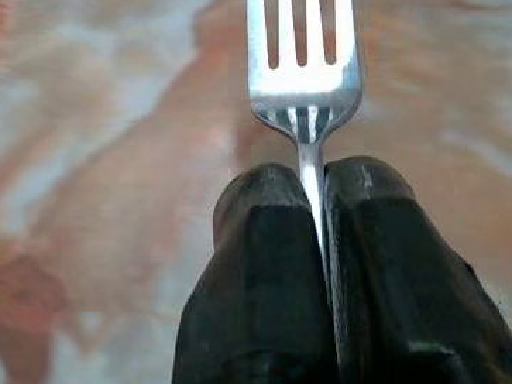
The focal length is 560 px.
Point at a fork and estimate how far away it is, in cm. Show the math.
Position in the image: (308, 99)
Edges: (248, 90), (361, 88)
Apparent size = sqrt((361 - 248)^2 + (90 - 88)^2) = 113 px
Actual size: about 2.4 cm
Depth = focal length * actual size / apparent size = 560 * 2.4 / 113 = 11.9 cm
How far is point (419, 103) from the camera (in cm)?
17.2
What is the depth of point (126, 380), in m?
0.12
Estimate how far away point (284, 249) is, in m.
0.07
